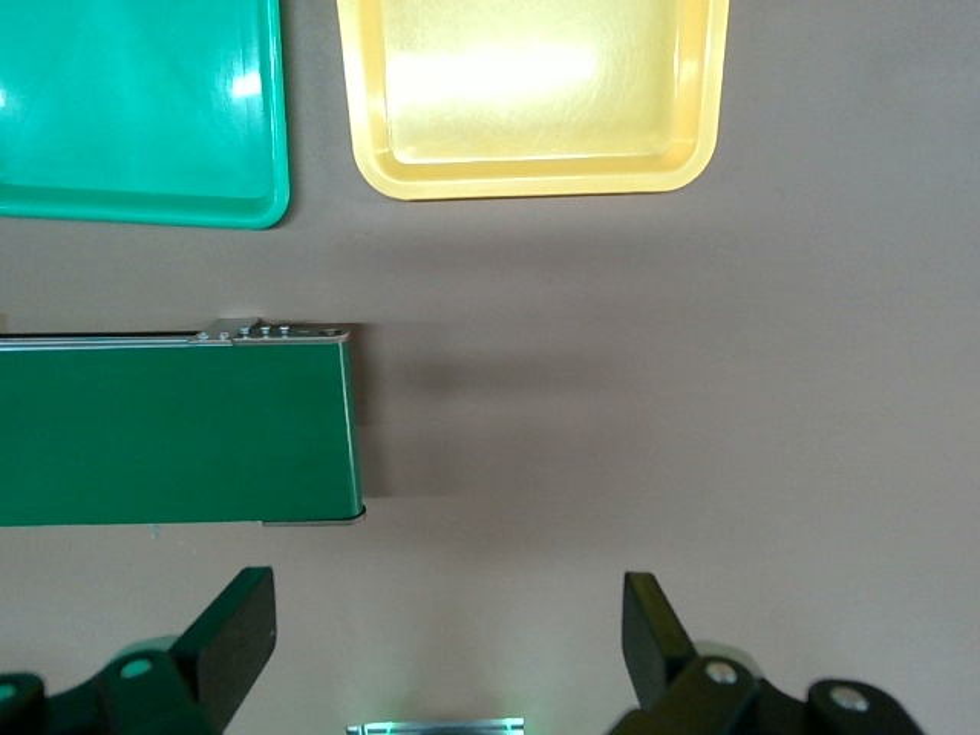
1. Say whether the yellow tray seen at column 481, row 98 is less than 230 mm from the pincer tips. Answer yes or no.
No
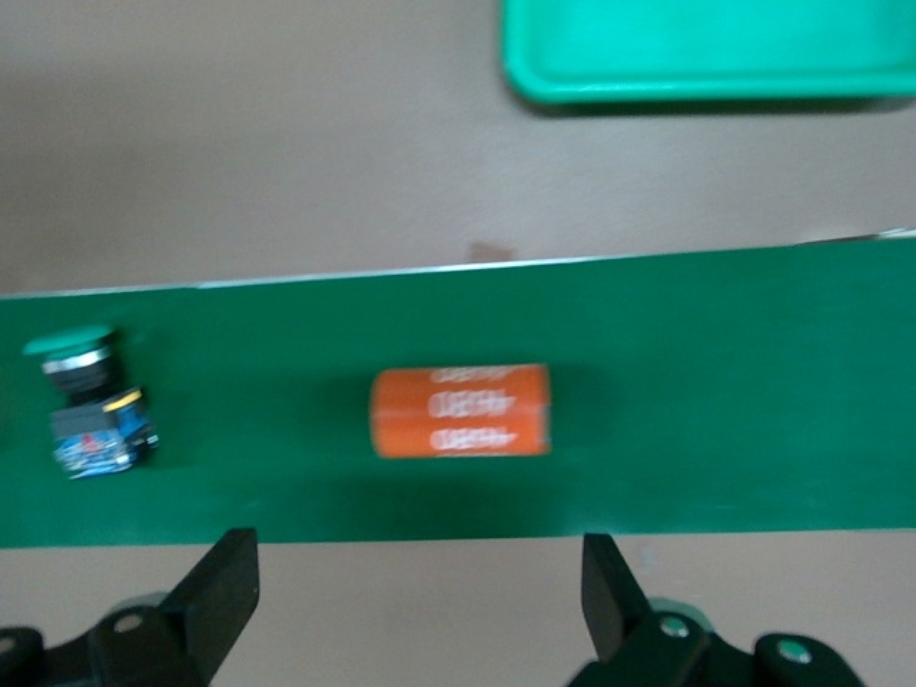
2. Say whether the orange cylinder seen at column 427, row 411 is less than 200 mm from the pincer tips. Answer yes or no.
Yes
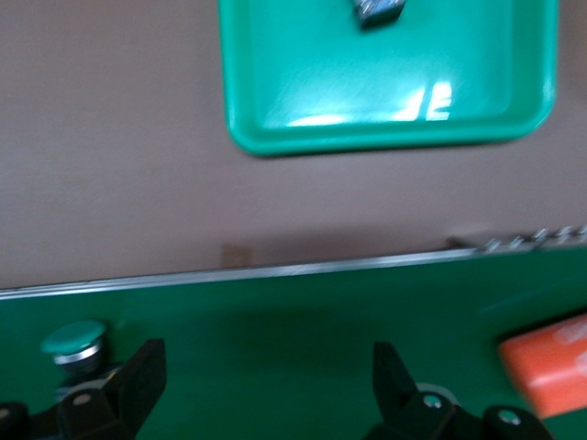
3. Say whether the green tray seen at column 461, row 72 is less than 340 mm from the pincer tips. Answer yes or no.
Yes
